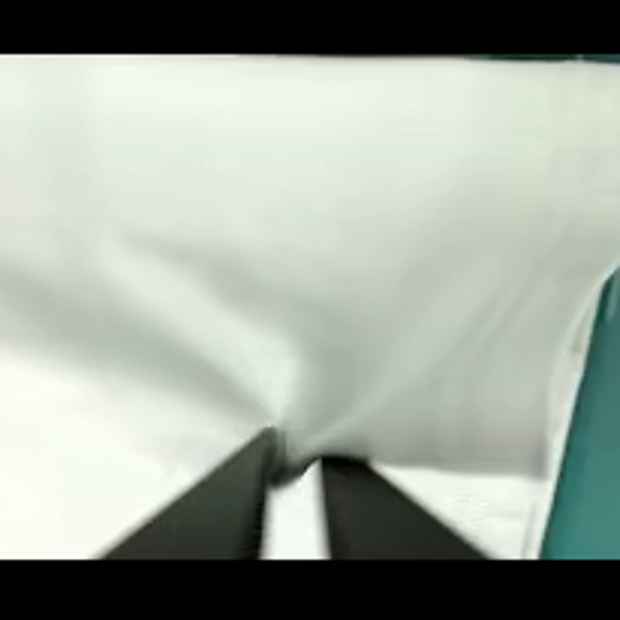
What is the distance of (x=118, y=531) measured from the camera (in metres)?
0.309

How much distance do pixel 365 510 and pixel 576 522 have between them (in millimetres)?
174

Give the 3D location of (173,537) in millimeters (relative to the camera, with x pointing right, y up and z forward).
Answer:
(-22, -36, 107)

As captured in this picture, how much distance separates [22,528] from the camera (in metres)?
0.320

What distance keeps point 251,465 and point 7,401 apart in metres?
0.202

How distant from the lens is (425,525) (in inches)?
4.45

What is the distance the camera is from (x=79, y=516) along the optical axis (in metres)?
0.309

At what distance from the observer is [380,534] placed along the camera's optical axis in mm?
109

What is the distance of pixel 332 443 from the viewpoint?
155 mm

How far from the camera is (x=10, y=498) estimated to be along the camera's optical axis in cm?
31.4

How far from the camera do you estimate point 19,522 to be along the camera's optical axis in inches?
12.56

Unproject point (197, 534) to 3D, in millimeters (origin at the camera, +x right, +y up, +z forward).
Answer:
(-18, -36, 108)

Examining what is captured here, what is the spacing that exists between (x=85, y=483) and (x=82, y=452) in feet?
0.048

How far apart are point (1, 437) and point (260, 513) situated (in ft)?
0.700

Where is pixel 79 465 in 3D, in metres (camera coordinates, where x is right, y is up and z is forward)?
(-0.103, -0.070, 0.301)

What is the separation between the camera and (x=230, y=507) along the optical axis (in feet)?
0.392
